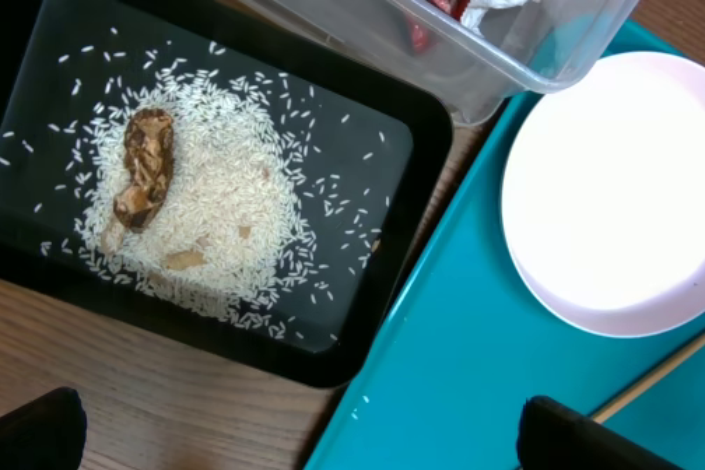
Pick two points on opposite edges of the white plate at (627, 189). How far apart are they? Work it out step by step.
Real size: about 18.7 cm
Opposite edges: (625, 53), (625, 336)
Apparent size = 336 - 53 = 283 px
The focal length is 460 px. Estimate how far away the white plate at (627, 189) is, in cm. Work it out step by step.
Depth = focal length * real size / apparent size = 460 * 18.7 / 283 = 30.4 cm
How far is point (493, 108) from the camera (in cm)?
29.4
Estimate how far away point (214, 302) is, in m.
0.299
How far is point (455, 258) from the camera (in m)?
0.311
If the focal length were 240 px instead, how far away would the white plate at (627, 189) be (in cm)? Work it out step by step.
Depth = focal length * real size / apparent size = 240 * 18.7 / 283 = 15.9 cm
